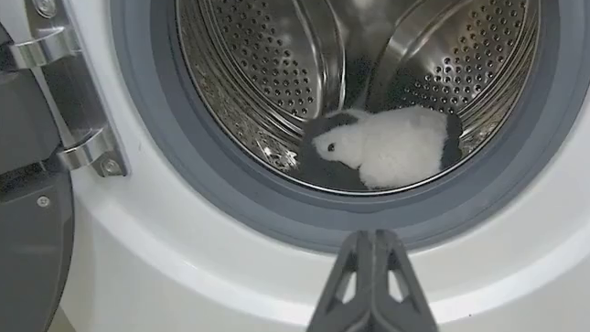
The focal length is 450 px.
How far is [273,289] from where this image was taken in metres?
0.445

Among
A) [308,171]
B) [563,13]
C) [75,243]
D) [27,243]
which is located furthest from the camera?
[308,171]

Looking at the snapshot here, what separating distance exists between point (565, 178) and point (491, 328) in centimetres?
16.4

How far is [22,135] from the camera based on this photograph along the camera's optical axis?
33.3 centimetres

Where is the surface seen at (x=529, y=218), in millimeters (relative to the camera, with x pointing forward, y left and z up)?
(358, -200, -44)

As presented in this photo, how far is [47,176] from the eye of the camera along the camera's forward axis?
357 mm

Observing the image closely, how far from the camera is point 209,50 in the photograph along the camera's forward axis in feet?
1.599

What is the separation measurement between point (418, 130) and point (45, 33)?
385 mm

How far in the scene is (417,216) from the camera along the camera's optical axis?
1.292ft

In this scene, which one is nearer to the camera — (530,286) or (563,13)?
(563,13)

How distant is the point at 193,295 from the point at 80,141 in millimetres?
166

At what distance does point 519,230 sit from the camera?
14.35 inches

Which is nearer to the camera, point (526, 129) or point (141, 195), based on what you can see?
point (526, 129)

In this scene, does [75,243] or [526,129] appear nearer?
[526,129]

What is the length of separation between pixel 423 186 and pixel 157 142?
0.811ft

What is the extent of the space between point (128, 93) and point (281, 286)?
0.214m

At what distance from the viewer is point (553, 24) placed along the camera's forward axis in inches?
11.54

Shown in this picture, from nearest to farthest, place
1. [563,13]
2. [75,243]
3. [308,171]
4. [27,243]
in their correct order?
[563,13] < [27,243] < [75,243] < [308,171]

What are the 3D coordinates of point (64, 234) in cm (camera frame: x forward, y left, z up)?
(37.6, 17.5, -5.4)

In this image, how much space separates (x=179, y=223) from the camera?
42.5 centimetres

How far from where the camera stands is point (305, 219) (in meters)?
0.417

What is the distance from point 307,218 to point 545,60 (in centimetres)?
23.9

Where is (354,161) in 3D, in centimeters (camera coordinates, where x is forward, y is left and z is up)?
(57.9, -7.5, 0.5)
